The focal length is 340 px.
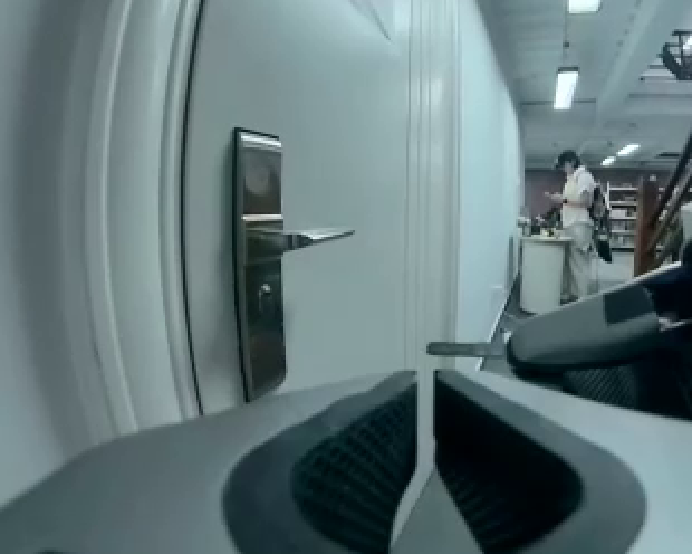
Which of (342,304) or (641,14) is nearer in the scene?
(342,304)

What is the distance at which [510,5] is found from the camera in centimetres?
174.0

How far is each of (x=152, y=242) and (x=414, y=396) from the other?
28.7 centimetres

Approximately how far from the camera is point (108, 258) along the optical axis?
263 millimetres

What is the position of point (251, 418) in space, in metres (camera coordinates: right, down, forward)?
(-0.025, 0.036, 0.087)

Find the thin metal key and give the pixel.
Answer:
[465,347]

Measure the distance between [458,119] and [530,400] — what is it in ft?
3.84

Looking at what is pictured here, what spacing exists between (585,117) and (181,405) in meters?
4.13

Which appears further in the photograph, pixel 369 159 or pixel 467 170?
pixel 467 170

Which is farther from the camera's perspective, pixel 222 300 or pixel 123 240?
pixel 222 300

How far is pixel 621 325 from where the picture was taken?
12.4cm

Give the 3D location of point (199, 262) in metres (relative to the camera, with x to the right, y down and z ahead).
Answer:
(-0.154, -0.012, 0.356)

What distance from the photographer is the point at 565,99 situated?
8.285 feet

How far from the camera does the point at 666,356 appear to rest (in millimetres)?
113

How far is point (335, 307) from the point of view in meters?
0.58

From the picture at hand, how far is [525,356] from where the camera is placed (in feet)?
0.51

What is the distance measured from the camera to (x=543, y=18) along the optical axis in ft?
5.93

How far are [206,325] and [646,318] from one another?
0.38m
